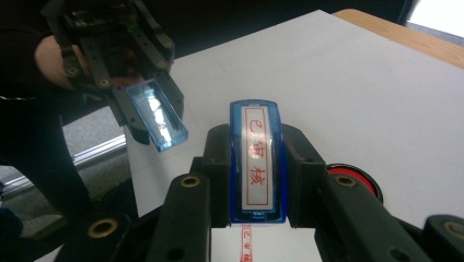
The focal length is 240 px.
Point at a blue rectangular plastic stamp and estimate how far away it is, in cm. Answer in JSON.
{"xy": [167, 133], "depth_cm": 16.2}
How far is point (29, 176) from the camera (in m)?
0.41
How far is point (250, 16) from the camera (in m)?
0.81
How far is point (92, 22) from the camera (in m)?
0.17
